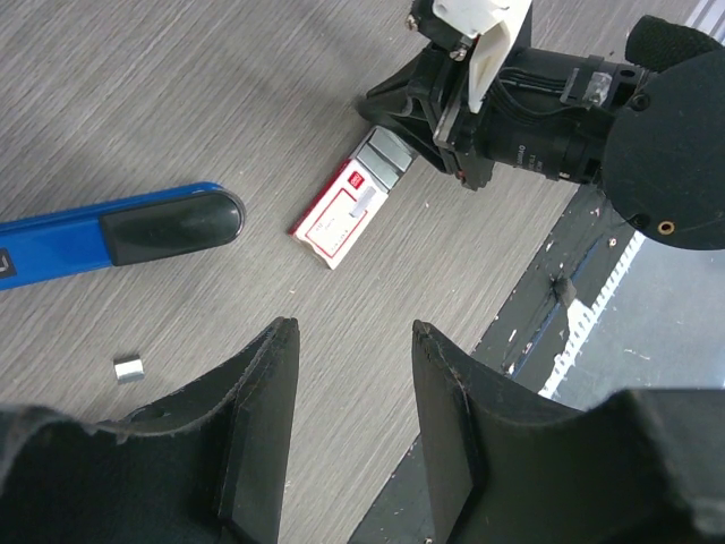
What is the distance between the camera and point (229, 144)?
Around 27.3 centimeters.
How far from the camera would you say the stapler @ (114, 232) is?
Around 20.2 centimeters.
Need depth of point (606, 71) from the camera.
Around 19.7 centimeters.
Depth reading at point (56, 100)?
Around 22.8 centimeters.
